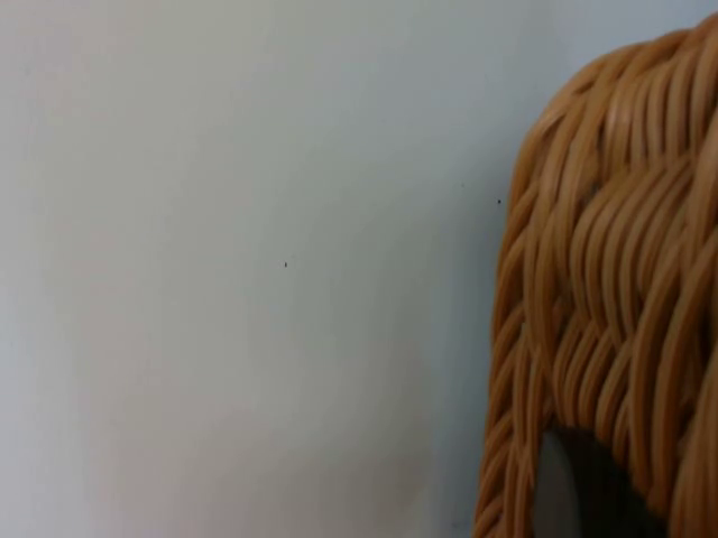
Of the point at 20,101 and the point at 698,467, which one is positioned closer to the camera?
the point at 698,467

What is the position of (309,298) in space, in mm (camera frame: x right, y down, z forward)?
(-18, 6, 223)

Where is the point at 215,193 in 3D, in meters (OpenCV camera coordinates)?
(-0.041, -0.025, 0.194)

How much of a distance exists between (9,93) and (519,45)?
18.0cm

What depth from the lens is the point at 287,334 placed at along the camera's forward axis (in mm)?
221

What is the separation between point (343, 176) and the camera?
220mm

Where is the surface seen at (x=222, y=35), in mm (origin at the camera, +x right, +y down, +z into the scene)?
(-37, -65, 184)

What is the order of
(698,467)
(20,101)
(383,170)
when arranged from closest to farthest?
(698,467) < (20,101) < (383,170)

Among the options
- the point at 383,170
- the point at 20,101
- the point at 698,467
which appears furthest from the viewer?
the point at 383,170

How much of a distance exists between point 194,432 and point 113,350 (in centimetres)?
3.9

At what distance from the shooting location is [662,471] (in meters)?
0.105

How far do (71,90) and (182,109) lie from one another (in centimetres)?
2.8

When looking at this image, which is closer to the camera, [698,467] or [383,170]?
[698,467]

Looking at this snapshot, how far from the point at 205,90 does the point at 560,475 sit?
13.4 cm

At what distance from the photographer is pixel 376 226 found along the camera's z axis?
9.21 inches

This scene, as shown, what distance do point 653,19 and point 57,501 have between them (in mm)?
312

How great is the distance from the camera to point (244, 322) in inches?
8.27

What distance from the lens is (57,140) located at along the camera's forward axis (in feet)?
0.540

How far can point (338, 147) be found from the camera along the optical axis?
21.6 cm

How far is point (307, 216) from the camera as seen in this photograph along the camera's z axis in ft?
0.706

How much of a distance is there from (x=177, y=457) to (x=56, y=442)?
0.038 meters

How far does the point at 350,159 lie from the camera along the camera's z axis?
0.722 ft
